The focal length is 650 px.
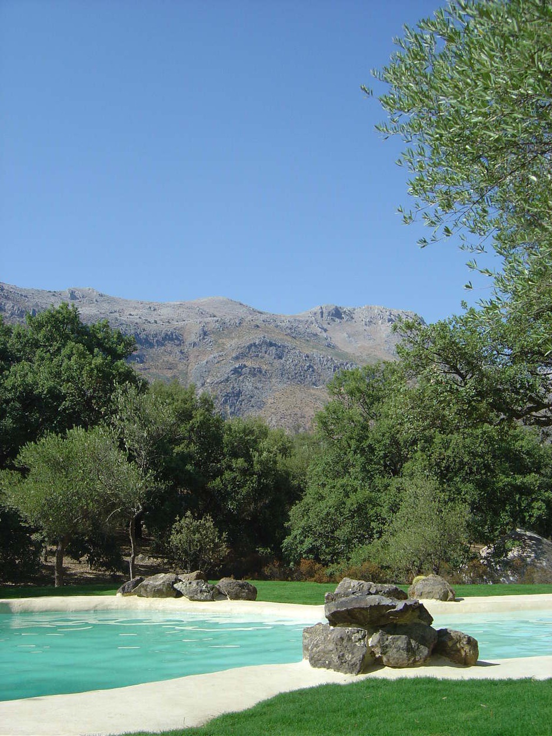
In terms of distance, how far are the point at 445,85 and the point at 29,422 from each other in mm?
27059

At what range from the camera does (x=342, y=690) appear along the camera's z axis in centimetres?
851

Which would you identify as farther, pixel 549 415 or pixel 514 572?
pixel 514 572

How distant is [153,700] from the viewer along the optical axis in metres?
8.18

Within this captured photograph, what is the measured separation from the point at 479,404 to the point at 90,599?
46.4 ft

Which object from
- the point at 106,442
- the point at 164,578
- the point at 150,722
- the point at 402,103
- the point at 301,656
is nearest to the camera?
the point at 150,722

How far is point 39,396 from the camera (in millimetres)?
31328

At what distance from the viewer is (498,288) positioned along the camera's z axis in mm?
9820

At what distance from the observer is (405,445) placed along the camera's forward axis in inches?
1211

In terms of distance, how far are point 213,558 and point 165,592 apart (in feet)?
26.2

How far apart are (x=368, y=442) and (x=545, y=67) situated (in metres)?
25.1

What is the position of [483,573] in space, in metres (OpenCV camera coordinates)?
(8.43, 8.37, 26.30)

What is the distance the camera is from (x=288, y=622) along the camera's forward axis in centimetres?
1717

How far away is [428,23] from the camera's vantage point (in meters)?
9.09

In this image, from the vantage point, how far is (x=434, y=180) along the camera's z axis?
9.72 meters

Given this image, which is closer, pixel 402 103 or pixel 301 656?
pixel 402 103

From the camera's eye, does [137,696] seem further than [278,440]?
No

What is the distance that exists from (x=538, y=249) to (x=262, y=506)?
1123 inches

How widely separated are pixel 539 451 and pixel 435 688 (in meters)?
29.4

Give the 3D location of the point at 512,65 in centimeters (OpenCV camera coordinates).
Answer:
(267, -341, 729)

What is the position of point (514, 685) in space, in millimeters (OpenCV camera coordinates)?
(3057, 4073, 8312)

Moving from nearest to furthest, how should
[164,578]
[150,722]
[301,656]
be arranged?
[150,722]
[301,656]
[164,578]

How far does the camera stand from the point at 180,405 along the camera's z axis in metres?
35.9
